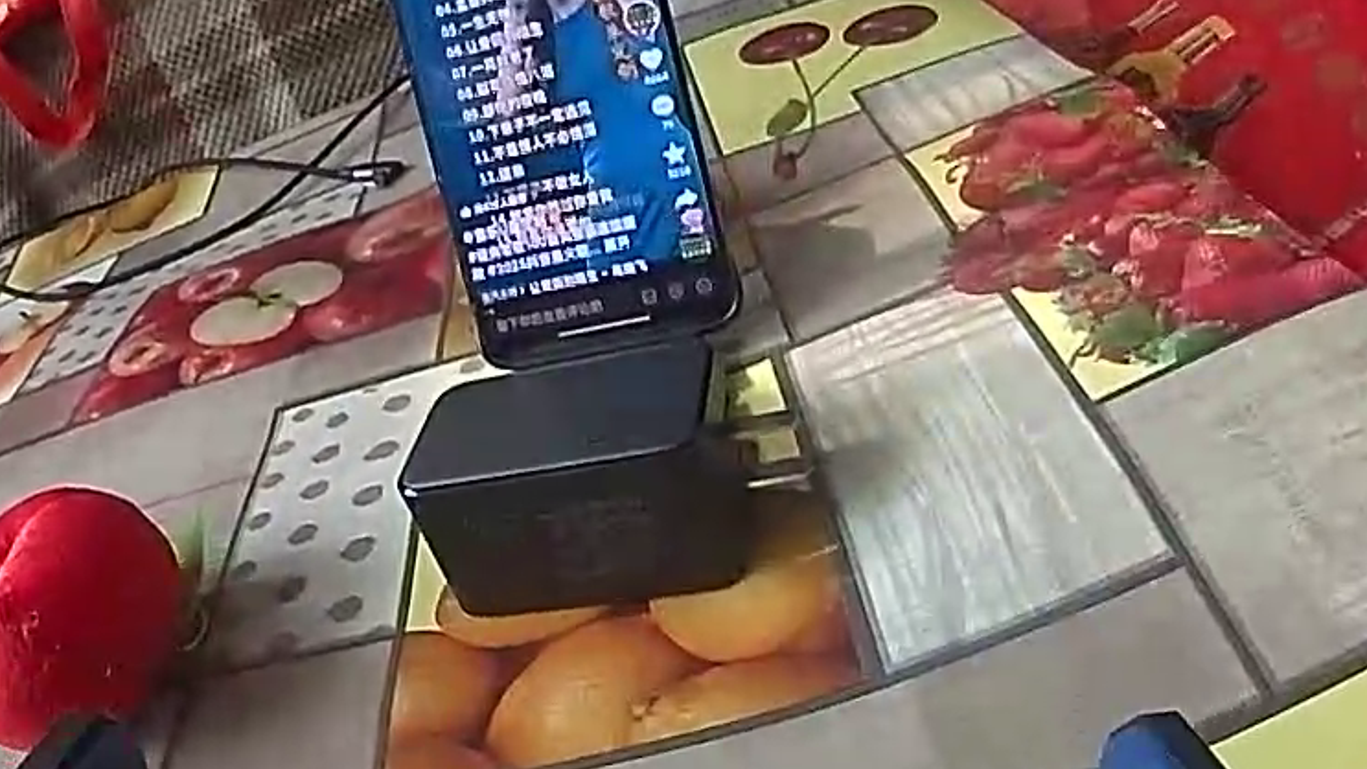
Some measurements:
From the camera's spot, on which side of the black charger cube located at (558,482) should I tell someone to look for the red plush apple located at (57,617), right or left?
Left.
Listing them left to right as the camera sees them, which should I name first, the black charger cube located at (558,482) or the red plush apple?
The red plush apple.
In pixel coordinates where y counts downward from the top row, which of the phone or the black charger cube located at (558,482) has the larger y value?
The black charger cube.
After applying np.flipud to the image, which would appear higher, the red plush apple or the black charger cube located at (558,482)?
The red plush apple.
